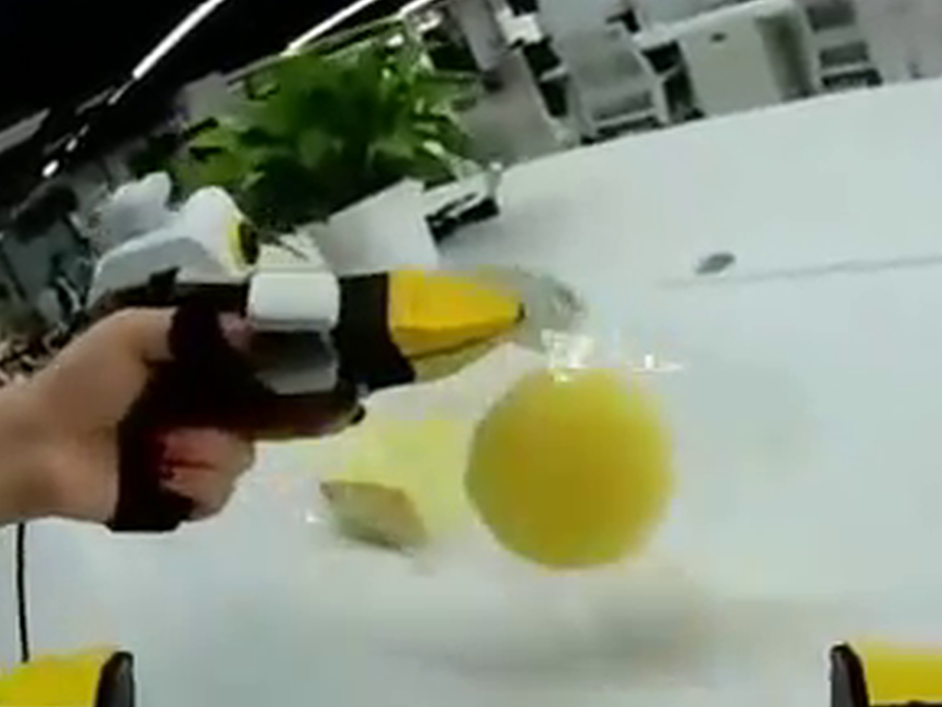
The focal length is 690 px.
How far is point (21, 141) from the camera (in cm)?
454.3
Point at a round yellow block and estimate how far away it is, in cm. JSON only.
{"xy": [575, 447], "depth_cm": 24.0}
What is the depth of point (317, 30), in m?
4.939
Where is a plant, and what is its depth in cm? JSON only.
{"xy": [350, 122], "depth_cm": 76.6}
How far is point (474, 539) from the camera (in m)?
0.383
